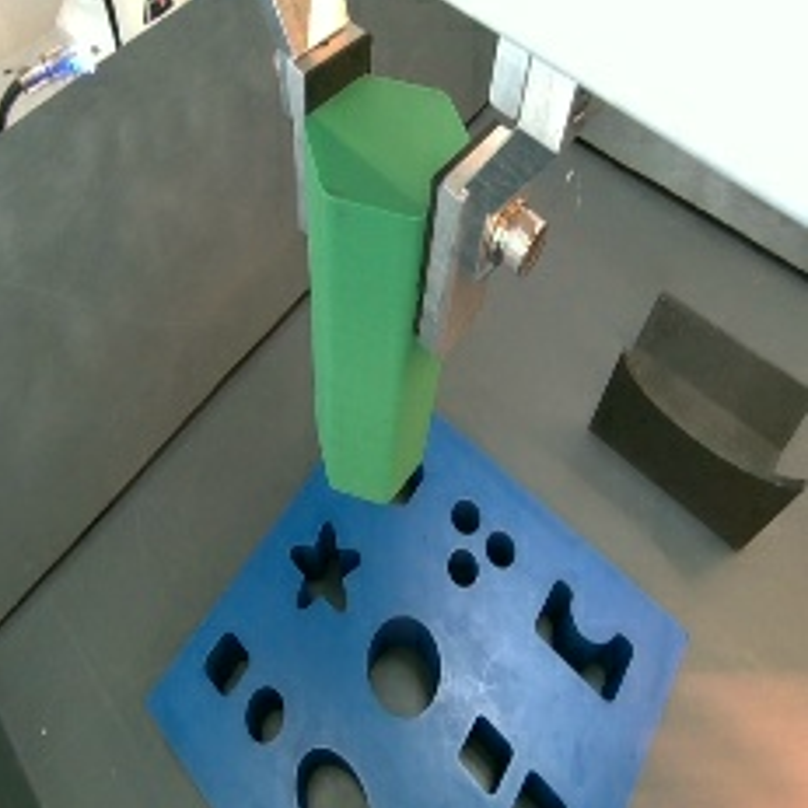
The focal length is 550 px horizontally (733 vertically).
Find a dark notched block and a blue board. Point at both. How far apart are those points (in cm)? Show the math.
Dark notched block: at (704, 414), depth ≈ 42.9 cm
Blue board: at (438, 638), depth ≈ 32.5 cm
Difference in the image plane ≈ 24.6 cm
Depth difference = 42.9 - 32.5 = 10.4 cm
Straight-line distance = √(difference in the image plane² + depth difference²) = √(24.6² + 10.4²) = 26.7 cm
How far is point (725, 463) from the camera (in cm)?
36.1
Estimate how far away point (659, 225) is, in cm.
53.5
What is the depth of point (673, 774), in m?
0.331
